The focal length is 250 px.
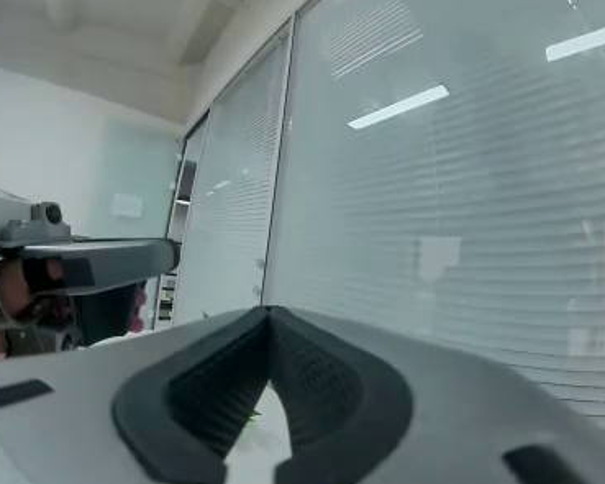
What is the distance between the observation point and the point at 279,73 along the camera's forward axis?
3.141 feet

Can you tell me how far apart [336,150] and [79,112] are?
2.757 meters

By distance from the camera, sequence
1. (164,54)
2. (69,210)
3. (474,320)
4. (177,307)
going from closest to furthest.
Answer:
(474,320)
(177,307)
(69,210)
(164,54)

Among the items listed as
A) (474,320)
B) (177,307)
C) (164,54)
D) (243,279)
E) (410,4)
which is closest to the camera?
(474,320)

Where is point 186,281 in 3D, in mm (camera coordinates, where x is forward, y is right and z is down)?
(1481, -726, 270)

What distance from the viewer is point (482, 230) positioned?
0.395 meters

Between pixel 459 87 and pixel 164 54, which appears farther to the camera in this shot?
pixel 164 54

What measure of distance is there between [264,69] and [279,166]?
0.665m

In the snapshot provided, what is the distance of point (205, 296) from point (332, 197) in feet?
2.868

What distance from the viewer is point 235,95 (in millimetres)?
1348

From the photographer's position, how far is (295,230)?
0.769m

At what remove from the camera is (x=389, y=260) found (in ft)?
1.748

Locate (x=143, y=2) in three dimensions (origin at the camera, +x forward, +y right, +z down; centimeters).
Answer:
(145.4, -158.5, -239.1)

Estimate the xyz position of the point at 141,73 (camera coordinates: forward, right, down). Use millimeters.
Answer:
(2095, -1882, -1941)

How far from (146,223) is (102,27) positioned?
247.7cm

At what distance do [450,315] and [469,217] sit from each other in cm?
17.7

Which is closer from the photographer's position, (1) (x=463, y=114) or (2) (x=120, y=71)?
(1) (x=463, y=114)

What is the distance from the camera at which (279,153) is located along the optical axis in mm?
868

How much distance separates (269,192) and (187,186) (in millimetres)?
2038

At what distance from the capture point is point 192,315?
1322 mm

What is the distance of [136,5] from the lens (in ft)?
4.820

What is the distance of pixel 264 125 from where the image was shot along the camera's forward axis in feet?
3.257
